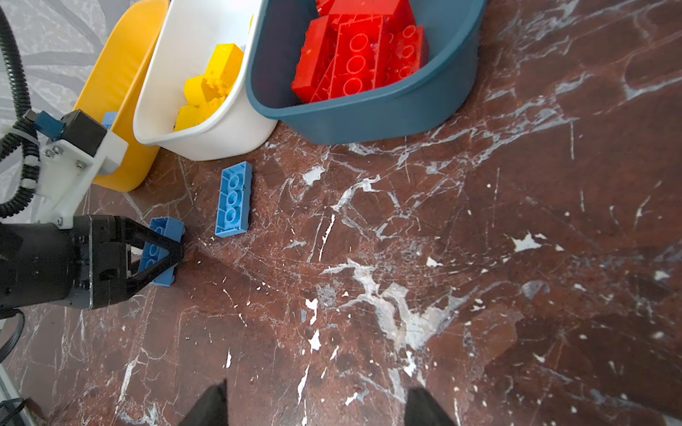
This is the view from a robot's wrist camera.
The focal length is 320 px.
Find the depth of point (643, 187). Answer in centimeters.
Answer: 17.0 cm
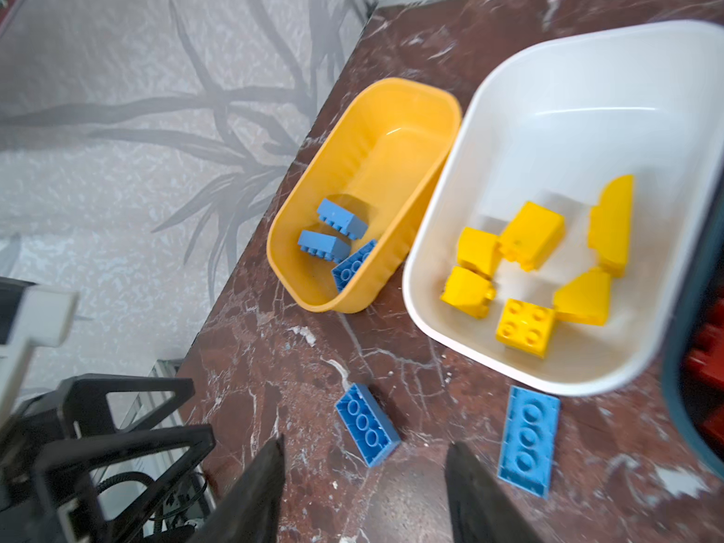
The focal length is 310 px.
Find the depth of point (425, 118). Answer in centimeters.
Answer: 36.0 cm
